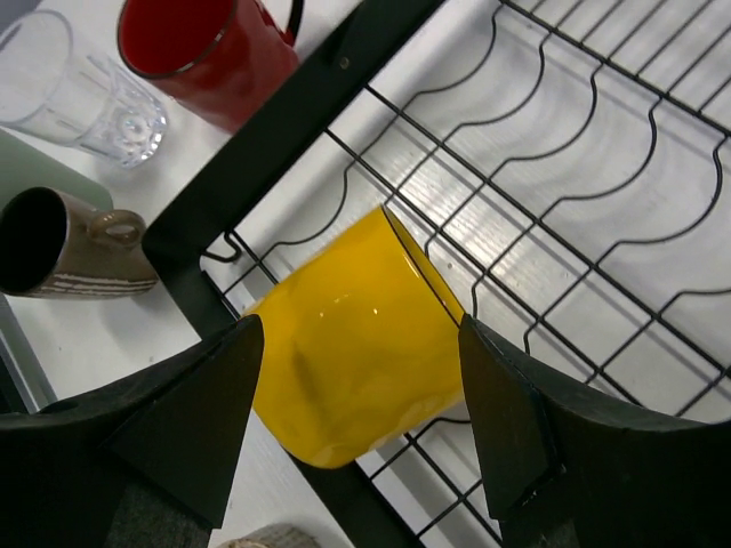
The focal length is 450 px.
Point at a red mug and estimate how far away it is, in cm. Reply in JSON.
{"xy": [219, 56], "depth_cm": 25.4}
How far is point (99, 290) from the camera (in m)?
0.29
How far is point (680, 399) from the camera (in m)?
0.22
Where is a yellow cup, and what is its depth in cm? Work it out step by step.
Pixel: (361, 360)
Edges: (296, 271), (409, 428)
Span in pixels = √((409 − 296)² + (428 − 271)²) = 193 px
Actual span ≈ 7.5 cm
Distance from the camera = focal length × actual span ÷ span in pixels = 450 × 7.5 ÷ 193 = 17.5 cm
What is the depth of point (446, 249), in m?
0.27
